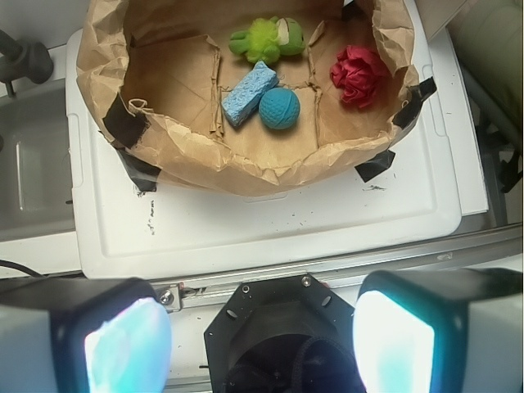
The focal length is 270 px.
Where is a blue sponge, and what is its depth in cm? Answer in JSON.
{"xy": [242, 100], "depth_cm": 25.6}
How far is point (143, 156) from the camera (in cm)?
16.8
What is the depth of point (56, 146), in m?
0.290
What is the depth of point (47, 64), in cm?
28.9
